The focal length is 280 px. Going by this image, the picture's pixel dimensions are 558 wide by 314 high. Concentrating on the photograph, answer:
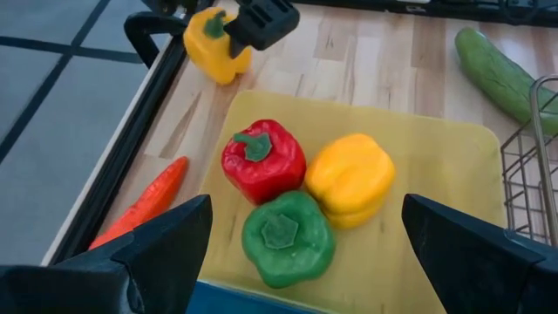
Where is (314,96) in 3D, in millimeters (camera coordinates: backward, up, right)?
(-369, 83, 42)

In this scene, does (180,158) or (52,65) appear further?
(52,65)

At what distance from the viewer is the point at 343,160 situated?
248mm

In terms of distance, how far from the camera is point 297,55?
1.317 feet

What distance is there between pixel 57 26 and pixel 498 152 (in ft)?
8.176

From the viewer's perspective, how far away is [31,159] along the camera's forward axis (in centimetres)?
141.8

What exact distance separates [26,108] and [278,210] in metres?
1.990

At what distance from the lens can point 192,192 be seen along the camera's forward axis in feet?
1.066

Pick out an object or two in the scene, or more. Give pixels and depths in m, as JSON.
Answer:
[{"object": "green pepper", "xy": [286, 237], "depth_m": 0.221}, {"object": "red pepper", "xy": [261, 160], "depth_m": 0.249}, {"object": "yellow tray", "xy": [436, 166], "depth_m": 0.314}, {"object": "carrot", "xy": [143, 205], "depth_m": 0.297}, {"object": "black frame rail", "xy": [149, 104], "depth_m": 0.372}]

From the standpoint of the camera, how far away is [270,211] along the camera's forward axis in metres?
0.232

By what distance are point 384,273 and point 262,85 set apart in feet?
0.884

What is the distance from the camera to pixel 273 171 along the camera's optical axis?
24.4cm

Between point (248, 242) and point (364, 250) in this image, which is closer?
point (248, 242)

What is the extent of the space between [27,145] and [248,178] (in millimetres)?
1780

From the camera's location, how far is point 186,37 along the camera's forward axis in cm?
32.4

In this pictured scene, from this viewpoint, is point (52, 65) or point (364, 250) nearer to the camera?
point (364, 250)

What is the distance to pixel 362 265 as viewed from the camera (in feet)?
0.910

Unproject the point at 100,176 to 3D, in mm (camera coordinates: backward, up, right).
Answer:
(-327, -20, -212)
